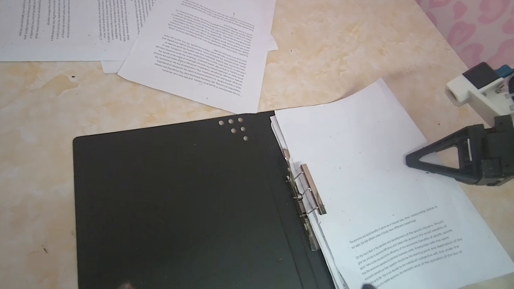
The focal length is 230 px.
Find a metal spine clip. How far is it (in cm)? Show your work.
Pixel: (305, 191)
Opposite edges: (294, 201), (318, 193)
Span in pixels = √((318 - 294)² + (201 - 193)²) = 25 px
Physical span ≈ 3.4 cm
Depth = focal length · physical span / span in pixels = 230 · 3.4 / 25 = 31.3 cm
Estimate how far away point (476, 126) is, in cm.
29.5
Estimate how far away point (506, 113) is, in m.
0.28
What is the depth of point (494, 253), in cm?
37.0
